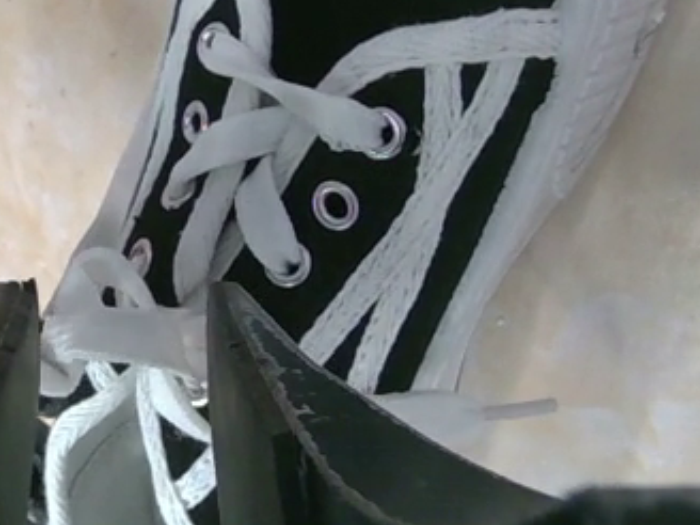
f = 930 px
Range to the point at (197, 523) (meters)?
0.179 m

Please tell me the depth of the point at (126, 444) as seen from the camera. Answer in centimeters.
21.5 cm

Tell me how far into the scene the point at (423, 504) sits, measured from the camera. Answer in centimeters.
7.2 cm

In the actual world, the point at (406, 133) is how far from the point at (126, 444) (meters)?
0.106 m

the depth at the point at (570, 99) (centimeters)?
16.1 cm

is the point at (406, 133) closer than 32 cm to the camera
Yes

